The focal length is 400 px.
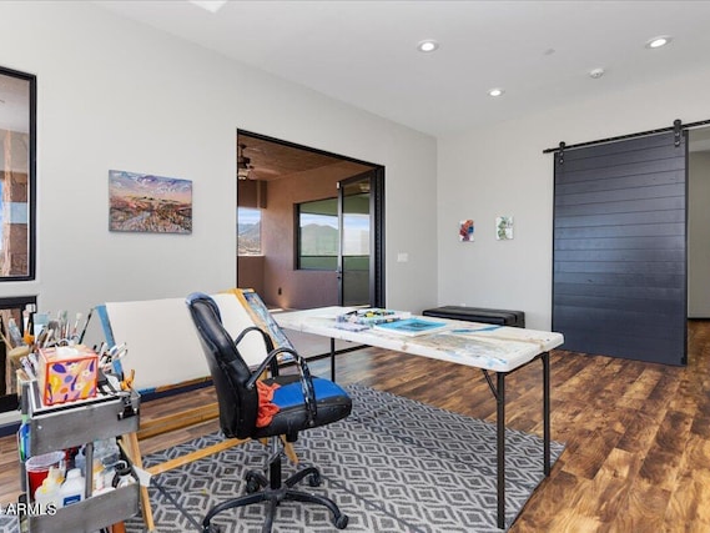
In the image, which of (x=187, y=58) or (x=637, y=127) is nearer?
(x=187, y=58)

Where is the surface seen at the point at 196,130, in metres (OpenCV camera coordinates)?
(-1.43, -1.23, 3.66)

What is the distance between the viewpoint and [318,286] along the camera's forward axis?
850cm

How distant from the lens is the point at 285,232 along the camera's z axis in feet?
30.6

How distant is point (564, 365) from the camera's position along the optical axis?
14.8ft

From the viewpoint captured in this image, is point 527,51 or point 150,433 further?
point 527,51

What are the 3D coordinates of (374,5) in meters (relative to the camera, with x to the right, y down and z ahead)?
(0.15, -1.99, 3.05)

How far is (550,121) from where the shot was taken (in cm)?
524

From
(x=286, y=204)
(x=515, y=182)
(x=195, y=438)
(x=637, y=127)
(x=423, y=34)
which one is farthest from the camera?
(x=286, y=204)

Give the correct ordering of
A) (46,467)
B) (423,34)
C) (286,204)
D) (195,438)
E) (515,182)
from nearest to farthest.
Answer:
(46,467) → (195,438) → (423,34) → (515,182) → (286,204)

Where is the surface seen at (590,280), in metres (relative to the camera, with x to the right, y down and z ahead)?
(2.94, 0.17, 4.92)

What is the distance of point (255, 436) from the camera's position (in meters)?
1.73

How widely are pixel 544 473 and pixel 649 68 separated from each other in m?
4.18

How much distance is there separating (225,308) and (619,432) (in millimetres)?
2841

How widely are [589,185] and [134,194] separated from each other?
16.4 feet

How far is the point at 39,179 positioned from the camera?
113 inches

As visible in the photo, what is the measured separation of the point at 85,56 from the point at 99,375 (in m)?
2.71

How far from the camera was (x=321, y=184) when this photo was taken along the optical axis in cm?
846

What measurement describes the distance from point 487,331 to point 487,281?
374 cm

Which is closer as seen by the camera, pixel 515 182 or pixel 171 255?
pixel 171 255

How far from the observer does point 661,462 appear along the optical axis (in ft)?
7.61

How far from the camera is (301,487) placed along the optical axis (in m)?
2.16

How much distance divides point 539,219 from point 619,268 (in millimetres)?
1148
